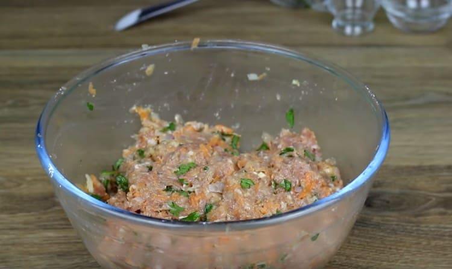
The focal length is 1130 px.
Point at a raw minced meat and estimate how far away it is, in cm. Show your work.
Position in the image: (216, 172)
Edge pixels: (91, 176), (339, 174)
Span in pixels = sqrt((339 - 91)^2 + (176 - 174)^2) = 248 px
Physical span ≈ 16.7 cm
Distance from the camera = focal length * physical span / span in pixels = 1130 * 16.7 / 248 = 76.1 cm
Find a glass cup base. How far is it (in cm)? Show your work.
Position in the image: (352, 27)
Edge pixels: (331, 25), (373, 28)
Span in pixels = sqrt((373 - 331)^2 + (28 - 25)^2) = 42 px
Physical span ≈ 4.1 cm
Distance from the camera = focal length * physical span / span in pixels = 1130 * 4.1 / 42 = 110.3 cm
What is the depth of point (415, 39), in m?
1.079
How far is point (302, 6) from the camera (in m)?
1.158
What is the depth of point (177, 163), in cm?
77.0
